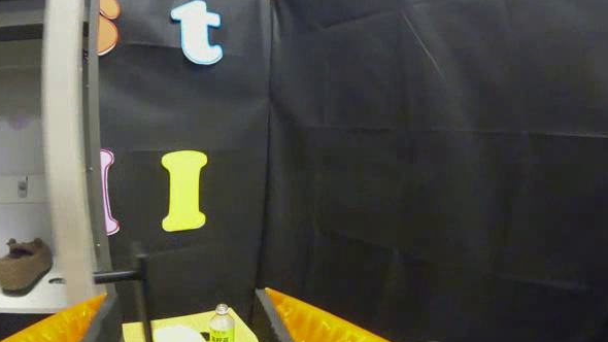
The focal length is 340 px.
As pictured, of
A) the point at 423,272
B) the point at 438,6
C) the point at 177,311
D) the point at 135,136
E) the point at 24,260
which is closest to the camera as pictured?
the point at 24,260

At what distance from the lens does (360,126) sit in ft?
3.075

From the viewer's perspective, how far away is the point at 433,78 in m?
0.740

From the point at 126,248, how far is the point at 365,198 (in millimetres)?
746

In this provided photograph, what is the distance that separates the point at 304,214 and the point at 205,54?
69.8 cm

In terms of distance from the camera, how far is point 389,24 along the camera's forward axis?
808mm

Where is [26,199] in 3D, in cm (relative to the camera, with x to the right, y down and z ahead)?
(-60.3, 8.6, 56.2)

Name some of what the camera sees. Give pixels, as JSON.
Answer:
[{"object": "door", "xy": [66, 107]}]

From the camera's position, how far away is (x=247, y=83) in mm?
1120

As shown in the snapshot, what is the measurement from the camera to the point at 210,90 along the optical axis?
104.5 cm

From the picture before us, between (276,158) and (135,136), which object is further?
(276,158)

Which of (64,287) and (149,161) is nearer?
(64,287)

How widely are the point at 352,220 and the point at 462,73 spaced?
0.543 m

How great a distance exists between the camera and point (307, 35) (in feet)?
3.480

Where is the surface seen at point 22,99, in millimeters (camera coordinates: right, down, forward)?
(-605, -182, 535)

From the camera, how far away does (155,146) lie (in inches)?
37.65

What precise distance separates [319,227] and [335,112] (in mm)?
410

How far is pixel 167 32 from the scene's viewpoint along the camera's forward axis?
0.934 m
